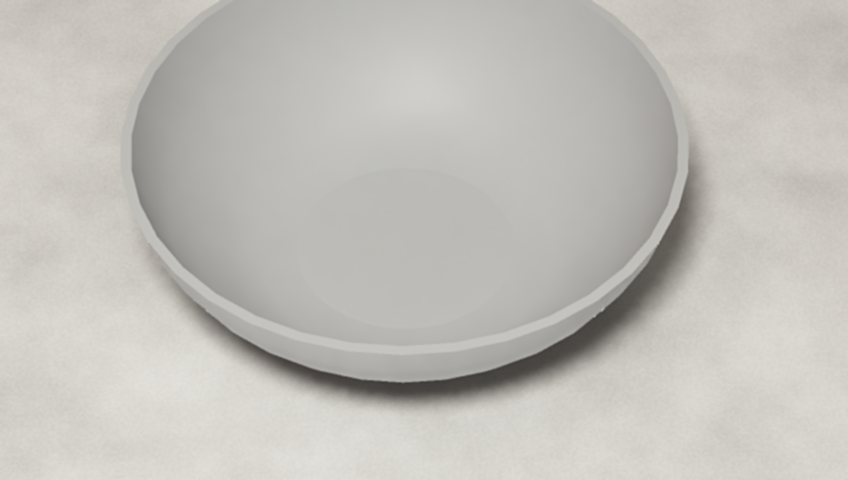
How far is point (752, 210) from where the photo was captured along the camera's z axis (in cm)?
73.5

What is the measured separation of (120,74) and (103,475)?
16.2 cm

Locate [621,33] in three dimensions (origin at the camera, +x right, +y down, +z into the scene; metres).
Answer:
(0.059, -0.061, 0.715)

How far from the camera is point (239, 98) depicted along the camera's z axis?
733 millimetres

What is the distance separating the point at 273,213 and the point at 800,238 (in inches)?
6.29

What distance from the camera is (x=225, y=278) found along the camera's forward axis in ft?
2.284

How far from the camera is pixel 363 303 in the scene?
704mm

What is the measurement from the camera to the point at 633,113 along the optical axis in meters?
0.714

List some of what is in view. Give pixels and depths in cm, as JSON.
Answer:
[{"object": "bowl", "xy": [404, 175], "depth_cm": 73.9}]

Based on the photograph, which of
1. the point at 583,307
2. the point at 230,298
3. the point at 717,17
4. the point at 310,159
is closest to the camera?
the point at 583,307

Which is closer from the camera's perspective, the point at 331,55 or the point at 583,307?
the point at 583,307

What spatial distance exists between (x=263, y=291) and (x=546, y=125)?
0.341 feet

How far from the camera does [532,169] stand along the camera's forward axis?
28.95 inches

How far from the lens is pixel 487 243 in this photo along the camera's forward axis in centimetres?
72.0

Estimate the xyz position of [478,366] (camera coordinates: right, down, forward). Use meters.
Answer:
(0.015, 0.034, 0.646)

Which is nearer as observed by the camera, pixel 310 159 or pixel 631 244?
pixel 631 244

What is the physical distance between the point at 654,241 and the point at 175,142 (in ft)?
0.491

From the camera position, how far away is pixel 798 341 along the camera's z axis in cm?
69.9
